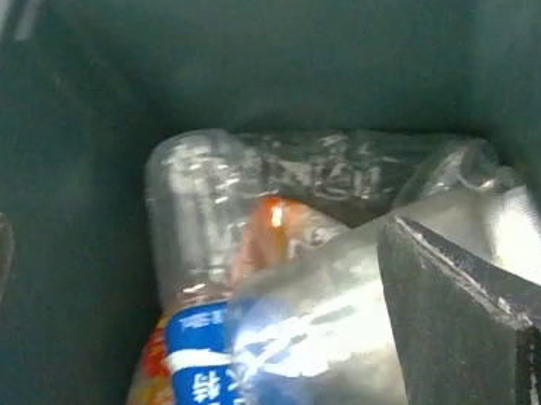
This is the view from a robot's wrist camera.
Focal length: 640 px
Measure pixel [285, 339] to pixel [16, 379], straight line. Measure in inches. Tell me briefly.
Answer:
A string stretched from pixel [285, 339] to pixel [16, 379] would measure 4.6 in.
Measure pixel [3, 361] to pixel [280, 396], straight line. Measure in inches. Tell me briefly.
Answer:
A string stretched from pixel [3, 361] to pixel [280, 396] would measure 4.6 in.
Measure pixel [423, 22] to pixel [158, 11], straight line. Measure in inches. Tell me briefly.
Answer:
A string stretched from pixel [423, 22] to pixel [158, 11] would measure 5.9 in.
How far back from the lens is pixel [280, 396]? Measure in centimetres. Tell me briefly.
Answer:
Relative to the camera, pixel [280, 396] sits at a depth of 26.5 cm.
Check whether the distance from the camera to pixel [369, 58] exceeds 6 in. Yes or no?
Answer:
yes
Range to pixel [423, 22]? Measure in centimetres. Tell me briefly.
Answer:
Pixel [423, 22] sits 36.1 cm from the camera.
